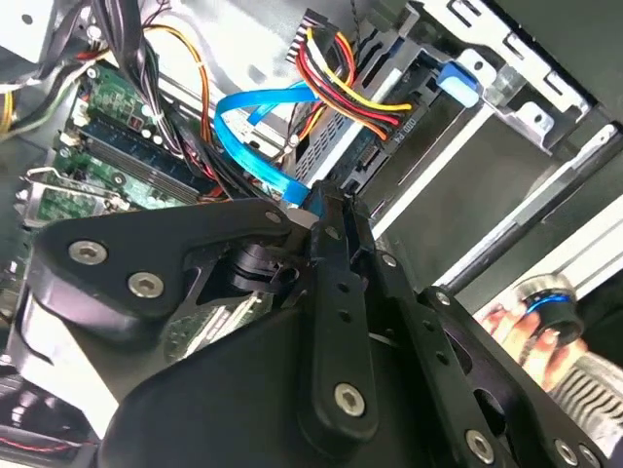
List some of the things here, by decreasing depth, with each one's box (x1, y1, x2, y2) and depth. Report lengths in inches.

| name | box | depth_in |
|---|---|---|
| green motherboard | [37, 147, 185, 221] | 12.3 |
| green motherboard | [89, 65, 155, 132] | 11.2 |
| black cable bundle | [11, 64, 82, 132] | 10.7 |
| black cable bundle | [167, 106, 274, 202] | 10.1 |
| black cable bundle | [35, 0, 88, 80] | 7.8 |
| black cable bundle | [92, 0, 184, 155] | 6.5 |
| multicolored power cable | [296, 28, 412, 140] | 6.2 |

